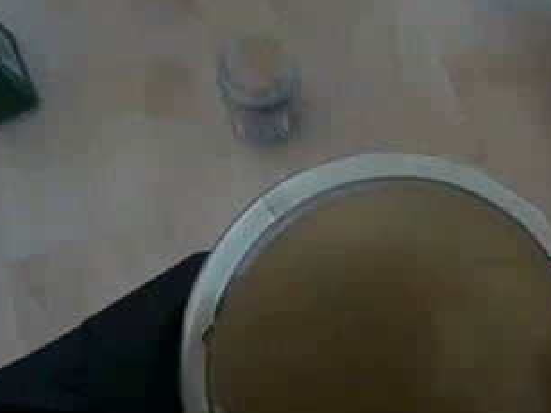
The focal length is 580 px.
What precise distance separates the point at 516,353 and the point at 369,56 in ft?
0.927

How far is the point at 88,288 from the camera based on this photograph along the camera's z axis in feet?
1.010

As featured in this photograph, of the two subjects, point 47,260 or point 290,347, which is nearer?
point 290,347

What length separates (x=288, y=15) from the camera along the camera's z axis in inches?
13.60

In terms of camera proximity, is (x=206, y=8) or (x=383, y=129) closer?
(x=383, y=129)

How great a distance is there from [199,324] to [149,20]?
305mm

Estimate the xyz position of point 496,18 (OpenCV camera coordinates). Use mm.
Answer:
(136, -115, 339)

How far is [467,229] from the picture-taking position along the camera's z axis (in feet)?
0.261

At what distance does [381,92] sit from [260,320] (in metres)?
0.271

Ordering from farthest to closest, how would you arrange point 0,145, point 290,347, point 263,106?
point 0,145 → point 263,106 → point 290,347

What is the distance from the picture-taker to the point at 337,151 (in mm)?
321

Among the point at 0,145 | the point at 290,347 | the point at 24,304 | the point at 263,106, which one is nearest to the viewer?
the point at 290,347

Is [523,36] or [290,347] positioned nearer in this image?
[290,347]

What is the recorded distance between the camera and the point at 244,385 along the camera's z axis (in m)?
0.079

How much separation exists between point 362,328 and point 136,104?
0.923 feet

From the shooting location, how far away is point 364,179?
0.269 ft

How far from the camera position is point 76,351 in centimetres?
7.0

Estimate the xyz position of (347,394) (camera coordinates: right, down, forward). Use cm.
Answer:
(1.0, 2.5, 7.8)

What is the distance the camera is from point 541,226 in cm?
7.9

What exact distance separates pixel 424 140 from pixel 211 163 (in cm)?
12.0

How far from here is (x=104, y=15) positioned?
35.1 centimetres

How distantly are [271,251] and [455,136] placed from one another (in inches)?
10.41

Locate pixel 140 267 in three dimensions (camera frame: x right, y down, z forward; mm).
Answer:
(-69, 31, 310)
